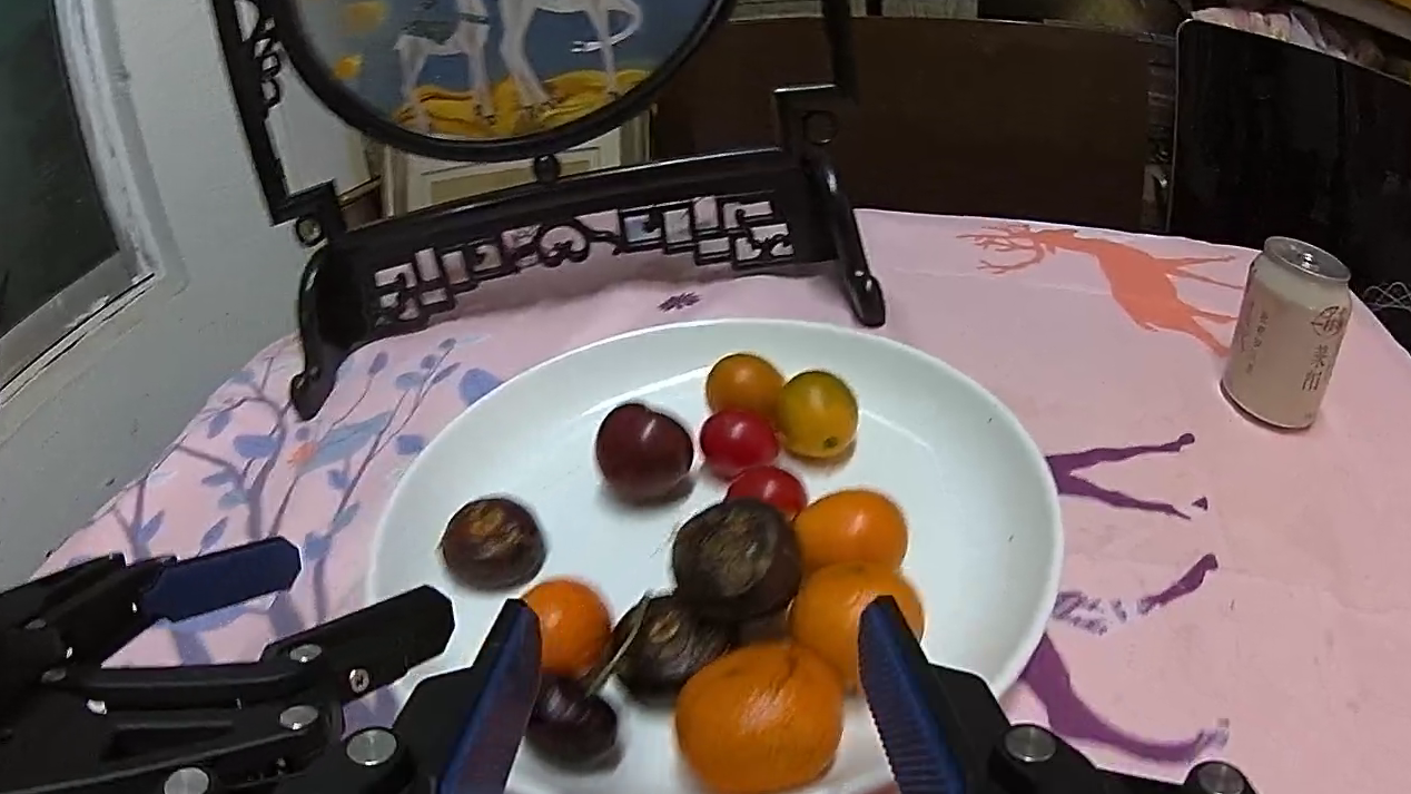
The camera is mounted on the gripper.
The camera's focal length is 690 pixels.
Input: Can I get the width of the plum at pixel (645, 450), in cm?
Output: Around 4.1 cm across.
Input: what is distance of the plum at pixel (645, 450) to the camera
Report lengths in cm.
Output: Somewhere near 27.1 cm.
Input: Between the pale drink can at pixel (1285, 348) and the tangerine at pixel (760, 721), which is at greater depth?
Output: I'd go with the pale drink can.
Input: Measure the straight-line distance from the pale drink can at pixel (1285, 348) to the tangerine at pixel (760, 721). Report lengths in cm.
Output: That's roughly 31.3 cm.
